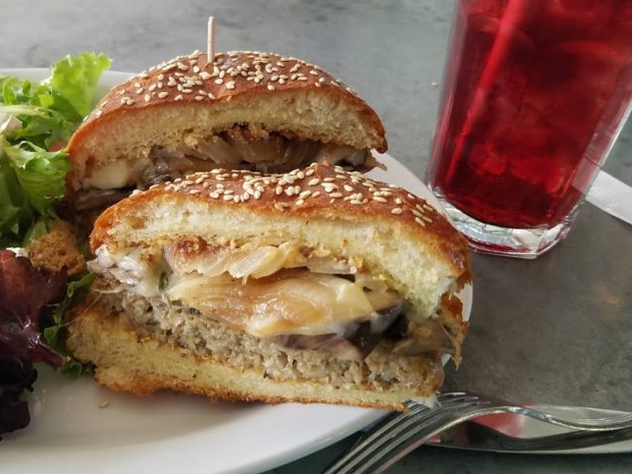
[request] The sandwich half at (275, 289): how long? Report lengths in m. Roughly is fine. Use a full sentence.
[reply] Tip to tip, the sandwich half at (275, 289) measures about 0.11 m.
